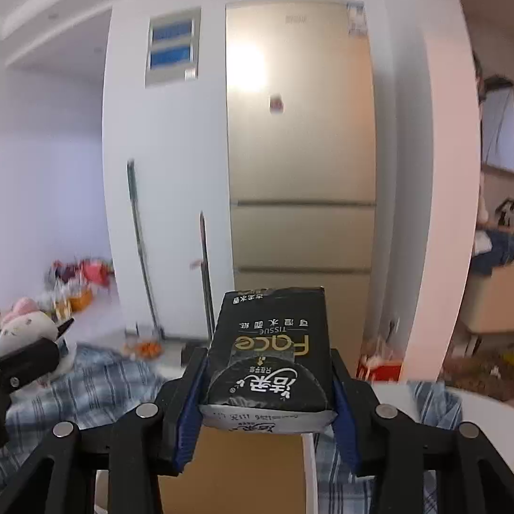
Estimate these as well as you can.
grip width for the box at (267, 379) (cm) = 4.5
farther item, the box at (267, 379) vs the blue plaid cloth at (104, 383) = blue plaid cloth
